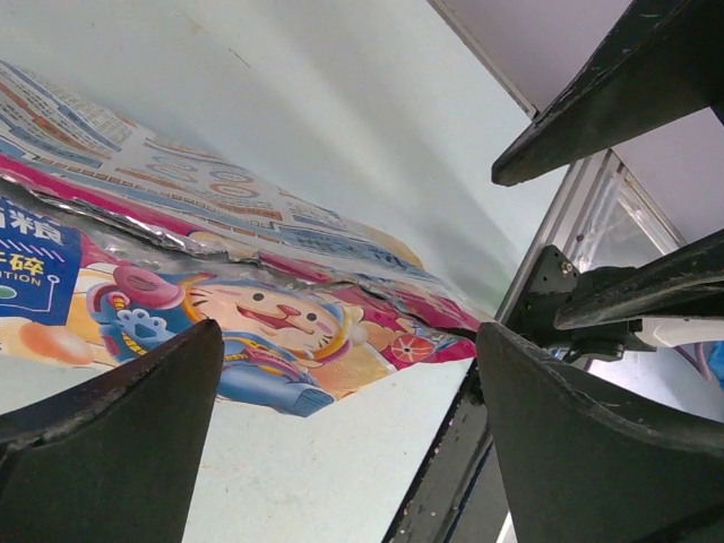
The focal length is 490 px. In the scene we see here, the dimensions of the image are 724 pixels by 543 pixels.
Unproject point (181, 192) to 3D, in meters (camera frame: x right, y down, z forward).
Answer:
(-0.073, -0.032, 0.195)

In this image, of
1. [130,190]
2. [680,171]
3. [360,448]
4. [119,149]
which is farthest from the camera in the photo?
[680,171]

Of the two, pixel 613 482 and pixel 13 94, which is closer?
pixel 613 482

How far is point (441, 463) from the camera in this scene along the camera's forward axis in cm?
50.2

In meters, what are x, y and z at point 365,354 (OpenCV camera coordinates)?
(0.002, 0.040, 0.234)

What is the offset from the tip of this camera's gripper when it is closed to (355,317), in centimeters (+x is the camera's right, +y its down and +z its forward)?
(0.3, 0.3, 7.0)

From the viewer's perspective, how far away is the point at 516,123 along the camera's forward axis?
0.635 m

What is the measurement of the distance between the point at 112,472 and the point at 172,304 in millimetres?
158

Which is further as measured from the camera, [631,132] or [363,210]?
[363,210]

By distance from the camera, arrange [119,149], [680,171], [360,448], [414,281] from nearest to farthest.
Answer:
[414,281]
[119,149]
[360,448]
[680,171]

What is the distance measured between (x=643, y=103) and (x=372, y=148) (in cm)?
38.1

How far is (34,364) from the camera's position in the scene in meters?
0.348

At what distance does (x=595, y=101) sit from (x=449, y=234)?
1.339ft

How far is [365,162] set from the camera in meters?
0.513

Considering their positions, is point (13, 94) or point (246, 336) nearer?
point (13, 94)

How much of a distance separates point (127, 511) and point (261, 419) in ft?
1.144

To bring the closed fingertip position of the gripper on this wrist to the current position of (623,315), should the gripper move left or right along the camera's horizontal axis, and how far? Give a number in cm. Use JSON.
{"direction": "right", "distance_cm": 8.3}

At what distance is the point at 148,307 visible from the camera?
233 millimetres

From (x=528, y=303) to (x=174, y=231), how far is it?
521 mm

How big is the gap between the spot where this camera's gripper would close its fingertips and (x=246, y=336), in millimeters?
116

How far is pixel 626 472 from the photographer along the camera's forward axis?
68 mm

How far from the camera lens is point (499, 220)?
0.596 metres

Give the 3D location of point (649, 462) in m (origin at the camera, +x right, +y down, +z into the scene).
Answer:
(0.037, 0.025, 0.063)

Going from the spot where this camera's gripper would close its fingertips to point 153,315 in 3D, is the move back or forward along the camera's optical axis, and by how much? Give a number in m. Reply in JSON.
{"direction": "forward", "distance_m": 0.088}

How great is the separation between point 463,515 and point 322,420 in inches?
7.45

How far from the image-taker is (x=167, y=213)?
0.141m

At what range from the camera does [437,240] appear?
54.4 centimetres
